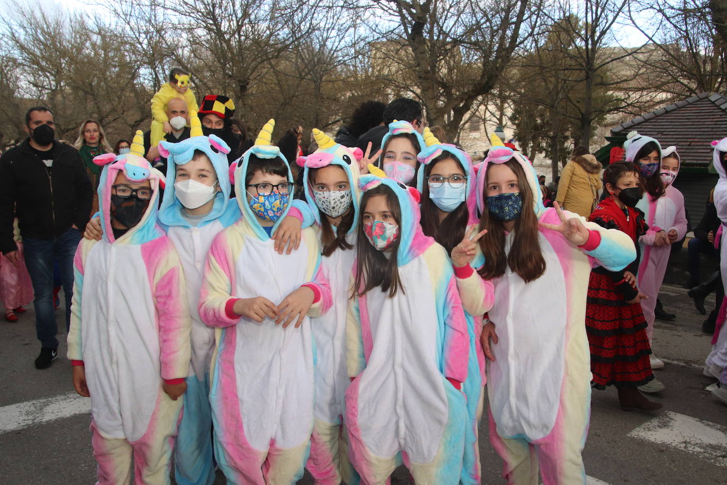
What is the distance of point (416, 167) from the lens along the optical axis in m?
3.97

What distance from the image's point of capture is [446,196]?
303cm

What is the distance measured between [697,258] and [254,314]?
6800mm

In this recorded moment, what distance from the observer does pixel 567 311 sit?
2693mm

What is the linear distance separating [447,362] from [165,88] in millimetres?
4457

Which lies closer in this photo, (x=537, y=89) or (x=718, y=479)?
(x=718, y=479)

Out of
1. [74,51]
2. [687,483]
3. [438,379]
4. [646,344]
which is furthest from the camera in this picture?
[74,51]

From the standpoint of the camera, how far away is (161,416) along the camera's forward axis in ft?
9.21

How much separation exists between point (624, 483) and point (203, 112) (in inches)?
167

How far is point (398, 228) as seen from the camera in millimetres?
2686

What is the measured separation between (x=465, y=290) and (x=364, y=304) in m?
0.51

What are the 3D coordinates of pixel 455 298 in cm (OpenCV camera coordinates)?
(45, 27, 266)

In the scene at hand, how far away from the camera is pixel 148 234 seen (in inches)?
113

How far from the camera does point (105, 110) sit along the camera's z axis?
72.7ft

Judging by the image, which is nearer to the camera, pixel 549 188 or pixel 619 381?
pixel 619 381

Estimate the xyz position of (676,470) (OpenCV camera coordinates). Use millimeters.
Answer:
(1972, 1433, 3455)

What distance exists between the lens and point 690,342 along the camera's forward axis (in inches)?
232

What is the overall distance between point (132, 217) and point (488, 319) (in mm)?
1972

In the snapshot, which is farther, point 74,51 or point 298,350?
point 74,51

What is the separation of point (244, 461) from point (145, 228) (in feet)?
4.21

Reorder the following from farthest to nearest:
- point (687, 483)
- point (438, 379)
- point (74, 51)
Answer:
1. point (74, 51)
2. point (687, 483)
3. point (438, 379)

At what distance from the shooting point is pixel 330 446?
9.59 ft

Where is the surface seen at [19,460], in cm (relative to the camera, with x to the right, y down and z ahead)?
(-224, 142, 358)
